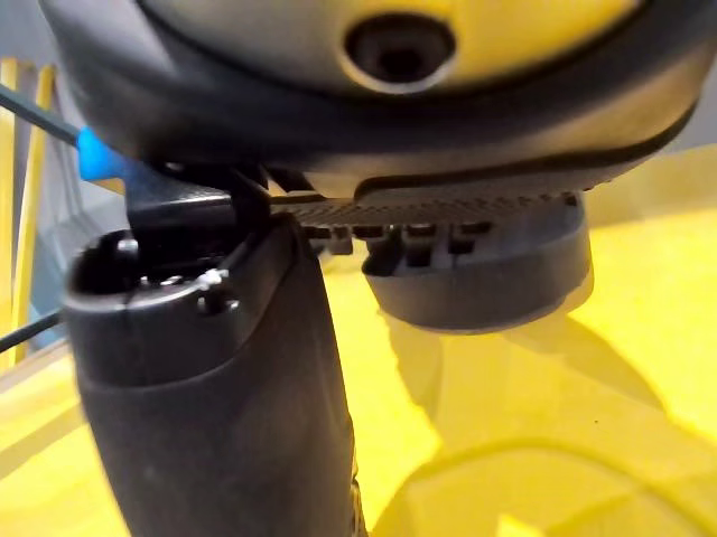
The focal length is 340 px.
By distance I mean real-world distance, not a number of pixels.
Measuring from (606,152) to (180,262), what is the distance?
2.74 inches

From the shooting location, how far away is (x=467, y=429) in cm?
11.5

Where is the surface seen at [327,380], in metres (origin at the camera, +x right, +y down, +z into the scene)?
(-0.007, 0.020, 0.066)

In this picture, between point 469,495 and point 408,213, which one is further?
point 469,495

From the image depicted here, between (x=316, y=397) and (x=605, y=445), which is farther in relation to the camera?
(x=605, y=445)

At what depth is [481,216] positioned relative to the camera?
0.243 ft

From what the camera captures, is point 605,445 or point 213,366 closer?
point 213,366

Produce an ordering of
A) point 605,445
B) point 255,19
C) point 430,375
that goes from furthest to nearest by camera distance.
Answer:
point 430,375, point 605,445, point 255,19

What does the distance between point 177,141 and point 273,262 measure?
23mm

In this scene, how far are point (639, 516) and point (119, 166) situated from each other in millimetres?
135

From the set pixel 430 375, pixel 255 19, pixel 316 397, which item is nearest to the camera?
pixel 255 19

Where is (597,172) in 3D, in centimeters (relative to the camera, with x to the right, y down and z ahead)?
(3.9, -1.8, 5.7)

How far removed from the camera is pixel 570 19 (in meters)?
0.04

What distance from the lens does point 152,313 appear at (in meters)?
0.04

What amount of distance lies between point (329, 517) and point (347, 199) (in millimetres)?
61

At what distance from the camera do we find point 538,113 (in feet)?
0.15

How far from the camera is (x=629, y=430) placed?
100 millimetres

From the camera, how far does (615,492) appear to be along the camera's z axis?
0.09m

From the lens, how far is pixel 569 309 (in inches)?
5.68

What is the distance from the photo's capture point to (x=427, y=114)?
4.9 centimetres

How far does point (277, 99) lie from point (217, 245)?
24 millimetres

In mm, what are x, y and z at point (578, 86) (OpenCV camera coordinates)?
(29, -26, 46)

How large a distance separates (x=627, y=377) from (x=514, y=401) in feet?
0.12
